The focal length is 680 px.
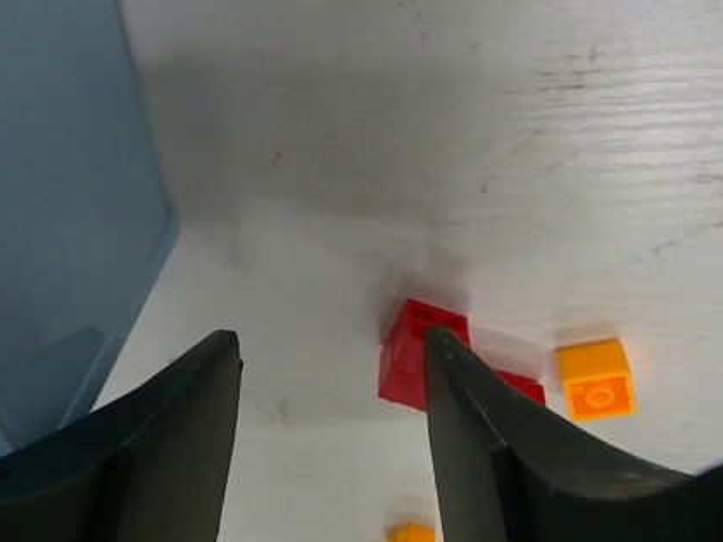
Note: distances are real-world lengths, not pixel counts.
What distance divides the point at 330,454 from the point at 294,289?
6.5cm

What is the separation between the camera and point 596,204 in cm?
14.4

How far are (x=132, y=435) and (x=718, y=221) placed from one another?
12.3cm

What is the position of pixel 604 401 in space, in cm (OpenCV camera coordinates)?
(5.9, 3.1, 16.5)

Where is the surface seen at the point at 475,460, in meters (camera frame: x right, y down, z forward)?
(0.014, 0.024, 0.087)

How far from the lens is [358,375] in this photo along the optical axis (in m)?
0.184

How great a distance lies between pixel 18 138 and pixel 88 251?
2.7 centimetres

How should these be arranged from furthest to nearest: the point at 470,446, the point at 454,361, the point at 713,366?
the point at 713,366
the point at 454,361
the point at 470,446

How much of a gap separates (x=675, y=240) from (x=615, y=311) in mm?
23

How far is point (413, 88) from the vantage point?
0.131m

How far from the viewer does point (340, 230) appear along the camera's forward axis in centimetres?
15.4

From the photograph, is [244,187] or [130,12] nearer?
[130,12]

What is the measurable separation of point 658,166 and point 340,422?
109mm

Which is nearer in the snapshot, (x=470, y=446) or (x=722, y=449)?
(x=470, y=446)

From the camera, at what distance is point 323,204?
150 millimetres

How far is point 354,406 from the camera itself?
19.2cm

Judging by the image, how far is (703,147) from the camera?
0.133 meters

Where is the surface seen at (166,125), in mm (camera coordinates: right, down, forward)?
(-41, -30, 141)

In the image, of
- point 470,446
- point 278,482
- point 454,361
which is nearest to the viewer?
point 470,446

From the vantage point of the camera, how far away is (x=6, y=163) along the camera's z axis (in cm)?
9.1

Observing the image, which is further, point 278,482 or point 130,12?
point 278,482

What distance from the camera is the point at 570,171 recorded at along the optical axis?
0.140m

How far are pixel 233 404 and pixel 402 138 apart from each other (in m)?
0.065
